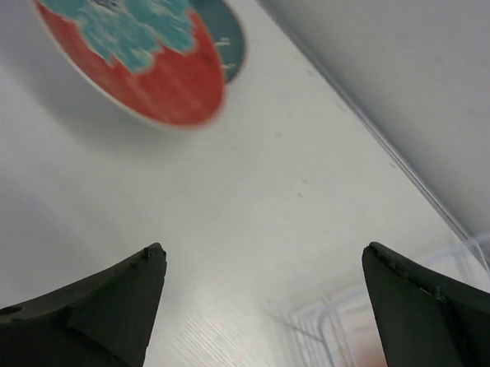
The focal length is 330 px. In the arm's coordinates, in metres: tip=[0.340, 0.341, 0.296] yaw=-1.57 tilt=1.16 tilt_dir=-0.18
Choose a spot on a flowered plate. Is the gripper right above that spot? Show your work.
Flowered plate: pixel (147, 51)
Going straight down, the gripper lands at: (179, 280)
Offset right in the picture ≈ -0.065 m
Offset up in the picture ≈ 0.224 m
Picture right, in the arm's axes = (cos(yaw), sin(yaw)) = (cos(-1.57), sin(-1.57)) = (0.001, -1.000)
Picture up, in the arm's axes = (-sin(yaw), cos(yaw)) = (1.000, 0.001)
Move = offset right × picture right + offset up × picture up = -0.065 × (0.001, -1.000) + 0.224 × (1.000, 0.001) = (0.224, 0.065) m
Goal = tip + move = (0.340, 0.341) + (0.224, 0.065) = (0.564, 0.406) m
Distance to move = √(0.224² + 0.065²) = 0.233 m
Lined up (within 0.02 m)? 0.233 ≥ 0.02, so no
